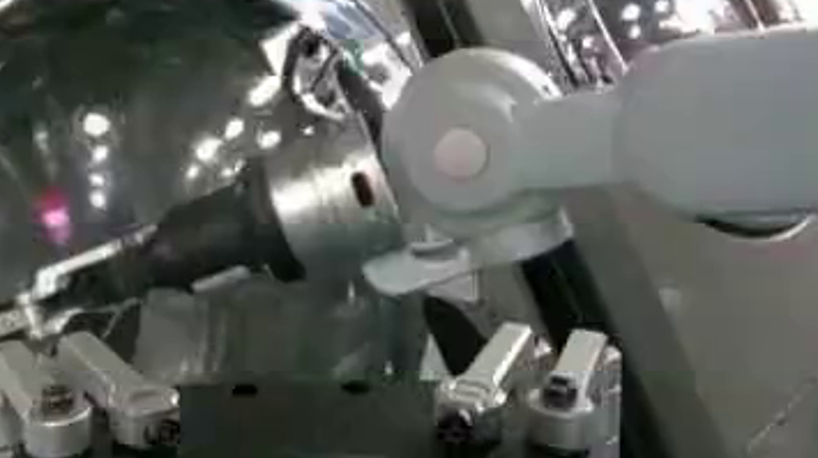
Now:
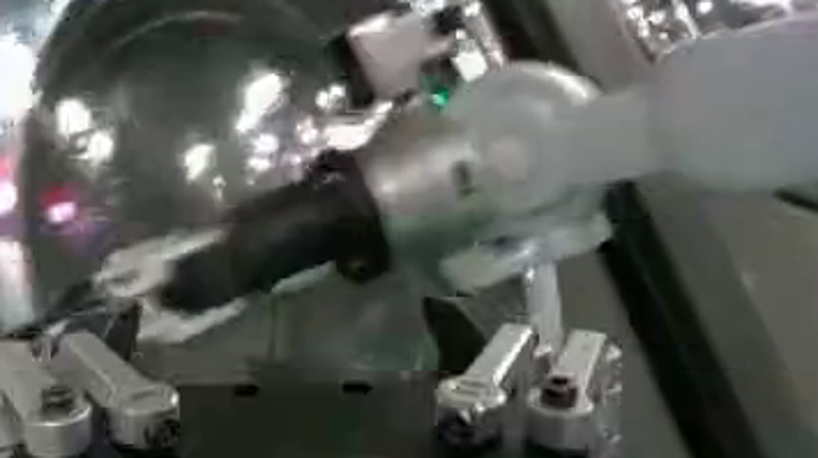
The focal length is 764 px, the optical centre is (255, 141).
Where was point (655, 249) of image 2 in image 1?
[574, 263]
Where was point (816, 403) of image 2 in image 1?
[730, 420]
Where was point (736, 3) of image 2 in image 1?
[664, 29]
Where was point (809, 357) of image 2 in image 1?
[724, 375]
